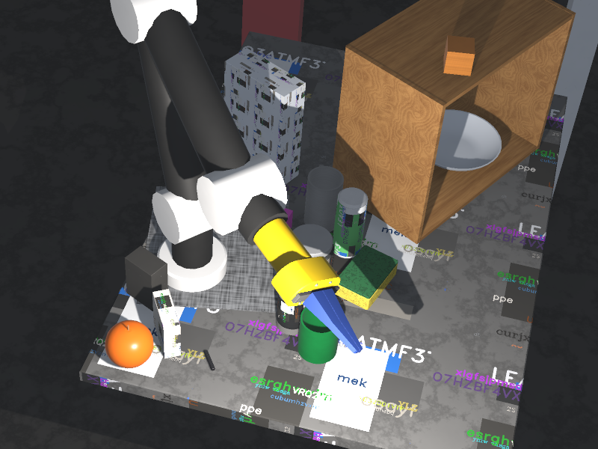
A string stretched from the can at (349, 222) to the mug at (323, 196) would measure 0.08 m.
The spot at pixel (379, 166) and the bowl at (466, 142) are 0.30 m apart.
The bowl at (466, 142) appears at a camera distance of 2.35 m.
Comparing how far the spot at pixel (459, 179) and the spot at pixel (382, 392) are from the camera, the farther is the spot at pixel (459, 179).
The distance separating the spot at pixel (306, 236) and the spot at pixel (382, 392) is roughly 0.30 m.
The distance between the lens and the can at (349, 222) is 2.06 m.
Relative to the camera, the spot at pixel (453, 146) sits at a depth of 2.34 m.
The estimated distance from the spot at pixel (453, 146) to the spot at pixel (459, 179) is 0.09 m.
